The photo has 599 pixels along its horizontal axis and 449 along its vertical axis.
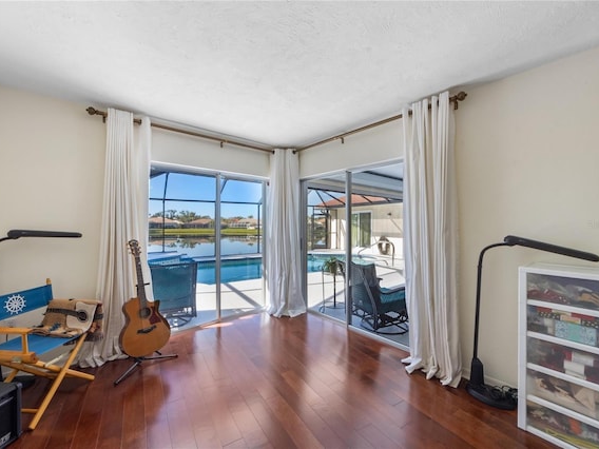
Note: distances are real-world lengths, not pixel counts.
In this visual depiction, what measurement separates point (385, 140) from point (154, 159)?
8.74 feet

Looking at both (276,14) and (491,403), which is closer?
(276,14)

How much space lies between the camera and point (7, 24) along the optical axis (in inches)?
54.7

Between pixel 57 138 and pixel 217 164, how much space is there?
5.25 ft

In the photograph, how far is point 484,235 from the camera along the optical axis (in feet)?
7.18

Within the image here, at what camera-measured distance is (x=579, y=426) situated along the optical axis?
62.5 inches

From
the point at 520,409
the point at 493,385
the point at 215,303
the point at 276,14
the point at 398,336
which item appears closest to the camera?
the point at 276,14

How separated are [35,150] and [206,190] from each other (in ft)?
5.56

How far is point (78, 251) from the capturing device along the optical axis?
2335 millimetres

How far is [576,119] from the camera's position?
1.81 metres

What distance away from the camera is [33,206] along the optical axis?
2.11 meters

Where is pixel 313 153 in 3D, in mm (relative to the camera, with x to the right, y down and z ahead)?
(197, -1068, 3754)

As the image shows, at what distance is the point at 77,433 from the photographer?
1527mm

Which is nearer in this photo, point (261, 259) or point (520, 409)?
point (520, 409)

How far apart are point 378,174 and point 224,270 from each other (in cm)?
253

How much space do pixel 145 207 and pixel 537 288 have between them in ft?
11.4

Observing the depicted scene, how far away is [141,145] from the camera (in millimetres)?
2585

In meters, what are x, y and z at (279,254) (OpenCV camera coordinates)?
(-0.31, 0.45, 3.74)

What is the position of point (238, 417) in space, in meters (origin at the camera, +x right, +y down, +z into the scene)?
(-0.43, 1.35, 1.71)

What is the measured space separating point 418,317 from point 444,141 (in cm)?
161

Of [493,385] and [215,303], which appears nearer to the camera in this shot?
[493,385]

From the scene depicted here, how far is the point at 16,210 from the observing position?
2.04m

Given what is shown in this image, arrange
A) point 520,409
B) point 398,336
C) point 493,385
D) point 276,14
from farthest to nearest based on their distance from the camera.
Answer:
point 398,336 → point 493,385 → point 520,409 → point 276,14
